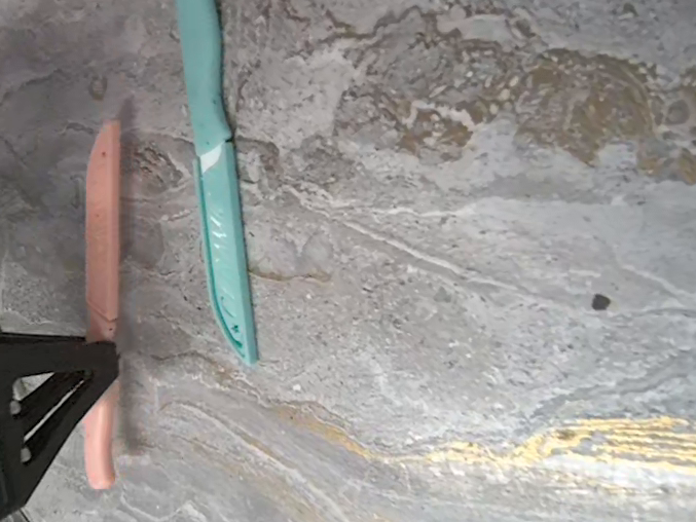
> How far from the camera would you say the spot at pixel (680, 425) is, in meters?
Approximately 0.209 meters.
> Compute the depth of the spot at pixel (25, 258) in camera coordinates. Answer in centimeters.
Close to 37.9 centimeters.
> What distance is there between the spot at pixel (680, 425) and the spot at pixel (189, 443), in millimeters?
About 200 millimeters apart.
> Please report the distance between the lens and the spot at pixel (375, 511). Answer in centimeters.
Its depth is about 26.6 centimeters.
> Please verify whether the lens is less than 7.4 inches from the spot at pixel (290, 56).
no
